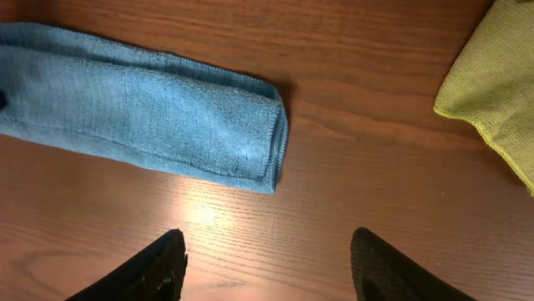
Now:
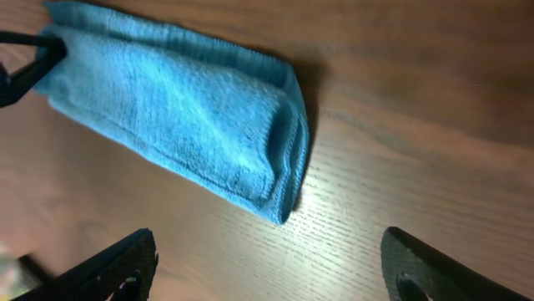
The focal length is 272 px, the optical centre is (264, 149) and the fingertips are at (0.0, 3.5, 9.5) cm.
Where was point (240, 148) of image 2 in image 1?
[248, 141]
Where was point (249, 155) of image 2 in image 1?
[255, 145]
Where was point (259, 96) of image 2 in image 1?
[265, 105]
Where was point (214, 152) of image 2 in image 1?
[216, 150]
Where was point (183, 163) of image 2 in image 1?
[187, 162]
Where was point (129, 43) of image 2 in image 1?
[127, 67]
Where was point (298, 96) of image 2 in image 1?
[281, 104]
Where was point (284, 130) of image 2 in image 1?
[277, 126]
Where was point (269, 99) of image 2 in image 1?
[273, 106]
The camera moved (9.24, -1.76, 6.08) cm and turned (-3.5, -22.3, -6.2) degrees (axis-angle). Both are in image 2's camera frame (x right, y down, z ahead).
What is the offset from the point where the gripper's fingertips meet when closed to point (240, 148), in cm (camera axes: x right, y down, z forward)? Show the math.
Same point in image 1: (248, 141)
Lens distortion: small
Without the rotation = (248, 141) rotated by (3.5, 22.3, 6.2) degrees = (359, 127)
Parallax in x = 359 − 240 = 119 px
Pixels from centre = 359 − 264 = 95 px
Depth = (focal length × move right − pixels from centre × move ahead) ÷ parallax = (272 × 9.24 − 95 × 6.08) ÷ 119 = (2513.28 − 577.6) ÷ 119 = 1935.68 ÷ 119 = 16.3 cm
Right of the camera = (x − centre x) × depth ÷ focal length = (240 − 264) × 16.3 ÷ 272 = -1.4 cm
Down from the camera = (y − centre y) × depth ÷ focal length = (148 − 149) × 16.3 ÷ 272 = -0.1 cm
Offset = (right, down, depth) − fingertips = (-1.4, -0.1, 16.3) − (0.0, 3.5, 9.5) = (-1.4, -3.6, 6.8) cm
Would closing now pinch that exact spot? no
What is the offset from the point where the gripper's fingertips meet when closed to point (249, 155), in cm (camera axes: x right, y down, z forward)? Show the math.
Same point in image 1: (255, 145)
Lens distortion: small
Without the rotation = (255, 145) rotated by (3.5, 22.3, 6.2) degrees = (367, 132)
Parallax in x = 367 − 249 = 118 px
Pixels from centre = 367 − 264 = 103 px
Depth = (focal length × move right − pixels from centre × move ahead) ÷ parallax = (272 × 9.24 − 103 × 6.08) ÷ 118 = (2513.28 − 626.24) ÷ 118 = 1887.04 ÷ 118 = 16.0 cm
Right of the camera = (x − centre x) × depth ÷ focal length = (249 − 264) × 16.0 ÷ 272 = -0.9 cm
Down from the camera = (y − centre y) × depth ÷ focal length = (155 − 149) × 16.0 ÷ 272 = 0.4 cm
Offset = (right, down, depth) − fingertips = (-0.9, 0.4, 16.0) − (0.0, 3.5, 9.5) = (-0.9, -3.1, 6.5) cm
Would closing now pinch that exact spot? no
